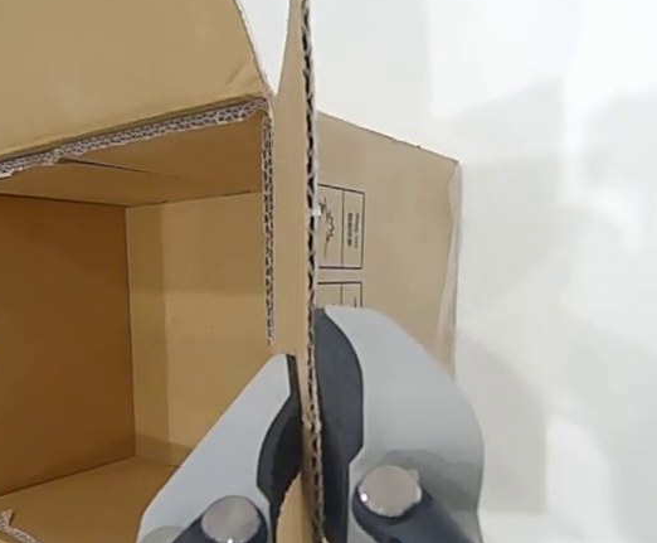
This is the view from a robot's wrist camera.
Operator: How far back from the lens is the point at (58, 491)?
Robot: Roughly 44.1 cm.
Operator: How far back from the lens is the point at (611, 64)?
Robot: Roughly 30.2 cm.
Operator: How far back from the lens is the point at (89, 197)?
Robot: Roughly 44.4 cm.
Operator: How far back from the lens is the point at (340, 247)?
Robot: Roughly 25.2 cm.
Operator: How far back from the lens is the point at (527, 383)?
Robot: Roughly 33.0 cm.
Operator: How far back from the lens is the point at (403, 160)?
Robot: Roughly 29.0 cm.
